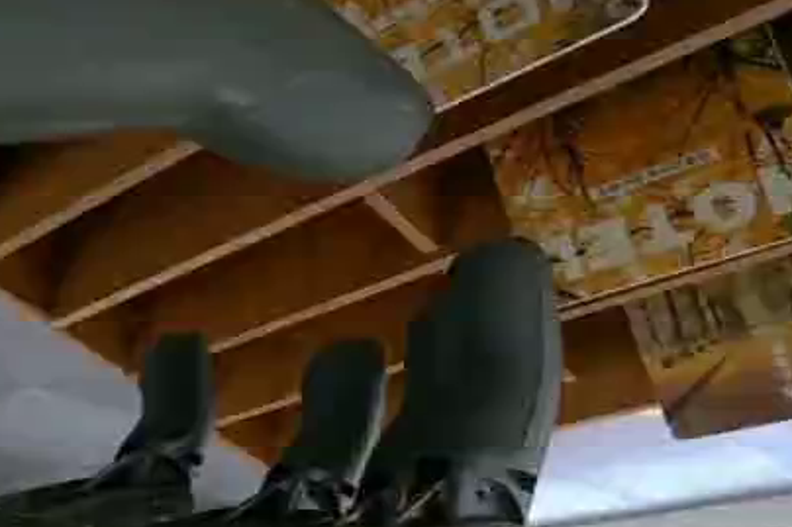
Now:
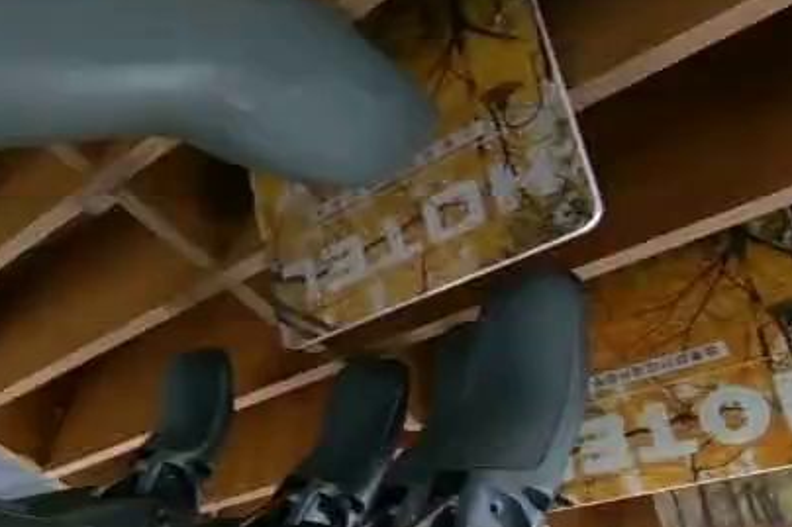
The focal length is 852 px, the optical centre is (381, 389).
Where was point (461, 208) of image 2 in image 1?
[516, 11]
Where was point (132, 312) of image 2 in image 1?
[170, 138]
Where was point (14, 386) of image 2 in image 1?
[35, 226]
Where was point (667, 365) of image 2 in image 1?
[665, 171]
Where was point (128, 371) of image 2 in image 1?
[135, 219]
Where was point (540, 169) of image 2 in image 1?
out of view
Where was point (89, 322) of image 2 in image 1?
[118, 155]
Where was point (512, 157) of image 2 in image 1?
out of view
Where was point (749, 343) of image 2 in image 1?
[737, 146]
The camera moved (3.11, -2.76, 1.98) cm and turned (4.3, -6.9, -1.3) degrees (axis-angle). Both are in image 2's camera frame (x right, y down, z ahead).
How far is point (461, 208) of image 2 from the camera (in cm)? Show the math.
Same point in image 1: (516, 11)
Lens distortion: small
Corrected for the turn = (516, 11) rotated by (-4.3, 6.9, 1.3) degrees = (626, 81)
Parallax in x = 626 - 461 = 165 px
Pixels from centre = 626 - 381 = 245 px
Depth = (focal length * move right - pixels from centre * move ahead) / parallax = (852 * 3.11 - 245 * 1.98) / 165 = (2649.72 - 485.1) / 165 = 2164.62 / 165 = 13.1 cm
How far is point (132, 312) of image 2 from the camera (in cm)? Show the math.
Same point in image 1: (170, 138)
Lens distortion: small
Corrected for the turn = (170, 138) rotated by (-4.3, 6.9, 1.3) degrees = (284, 207)
Parallax in x = 284 - 132 = 152 px
Pixels from centre = 284 - 381 = -97 px
Depth = (focal length * move right - pixels from centre * move ahead) / parallax = (852 * 3.11 - (-97) * 1.98) / 152 = (2649.72 - (-192.06)) / 152 = 2841.78 / 152 = 18.7 cm
